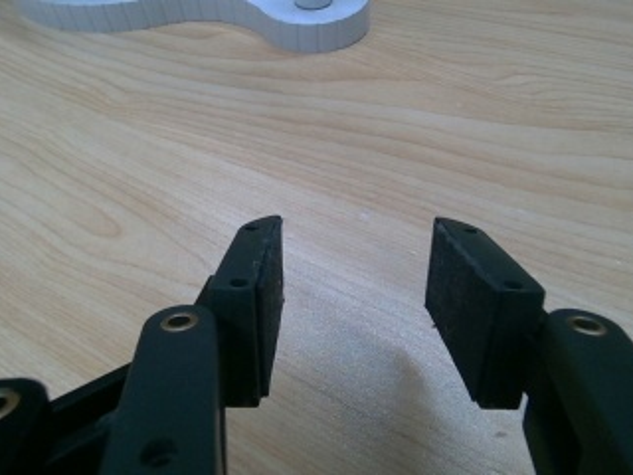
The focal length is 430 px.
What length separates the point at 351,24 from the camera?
0.214 m

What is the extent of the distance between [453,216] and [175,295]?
9.7 centimetres

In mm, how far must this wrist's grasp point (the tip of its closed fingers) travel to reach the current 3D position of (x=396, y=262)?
32

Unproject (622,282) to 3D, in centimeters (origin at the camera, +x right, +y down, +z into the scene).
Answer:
(9.5, 1.4, 13.2)

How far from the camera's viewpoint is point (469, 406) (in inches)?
4.38

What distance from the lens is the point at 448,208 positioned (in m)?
0.152

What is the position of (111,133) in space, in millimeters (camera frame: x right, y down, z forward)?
(-88, -45, 186)

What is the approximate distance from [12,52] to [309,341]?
0.233m

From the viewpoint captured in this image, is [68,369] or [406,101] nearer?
[68,369]

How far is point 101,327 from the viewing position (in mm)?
130

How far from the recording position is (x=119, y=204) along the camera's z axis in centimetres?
16.0

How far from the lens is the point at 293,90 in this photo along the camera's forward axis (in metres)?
0.199

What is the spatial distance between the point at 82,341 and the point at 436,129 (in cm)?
15.0

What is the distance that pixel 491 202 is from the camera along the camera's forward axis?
153mm

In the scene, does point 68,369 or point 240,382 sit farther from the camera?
point 68,369

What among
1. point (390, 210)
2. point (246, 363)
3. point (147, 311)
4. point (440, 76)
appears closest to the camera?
point (246, 363)

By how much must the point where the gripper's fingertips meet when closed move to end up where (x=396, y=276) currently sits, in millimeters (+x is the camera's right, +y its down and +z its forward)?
(15, 6, 24)

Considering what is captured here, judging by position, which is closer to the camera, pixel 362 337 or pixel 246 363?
pixel 246 363

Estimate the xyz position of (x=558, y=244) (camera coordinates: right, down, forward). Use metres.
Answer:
(0.081, 0.002, 0.141)

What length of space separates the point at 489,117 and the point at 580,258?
7.4 centimetres

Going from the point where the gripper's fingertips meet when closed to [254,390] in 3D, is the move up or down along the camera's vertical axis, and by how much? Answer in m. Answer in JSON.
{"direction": "down", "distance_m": 0.021}

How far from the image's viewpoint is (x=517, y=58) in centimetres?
20.8

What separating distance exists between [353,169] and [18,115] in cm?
15.6

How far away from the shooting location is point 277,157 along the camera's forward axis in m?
0.172

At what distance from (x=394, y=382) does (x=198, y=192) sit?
9.8cm

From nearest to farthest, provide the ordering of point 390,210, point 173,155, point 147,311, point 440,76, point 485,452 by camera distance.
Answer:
point 485,452
point 147,311
point 390,210
point 173,155
point 440,76

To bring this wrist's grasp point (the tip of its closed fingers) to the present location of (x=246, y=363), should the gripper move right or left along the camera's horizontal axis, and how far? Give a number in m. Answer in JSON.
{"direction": "left", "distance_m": 0.022}
